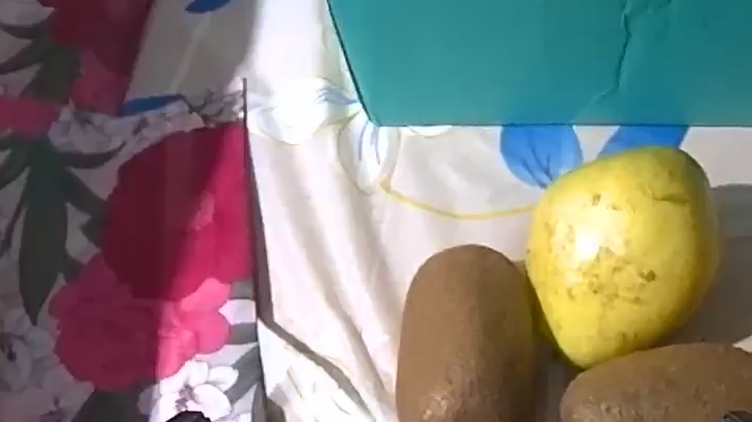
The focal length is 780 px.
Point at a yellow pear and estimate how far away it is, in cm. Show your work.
Pixel: (623, 235)
Opposite edges: (596, 160), (655, 344)
Apparent size = sqrt((655 - 596)^2 + (344 - 160)^2) = 193 px
Physical size ≈ 5.8 cm
Depth = focal length * physical size / apparent size = 780 * 5.8 / 193 = 23.4 cm
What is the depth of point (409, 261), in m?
0.29
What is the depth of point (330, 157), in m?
0.32
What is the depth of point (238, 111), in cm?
34.3
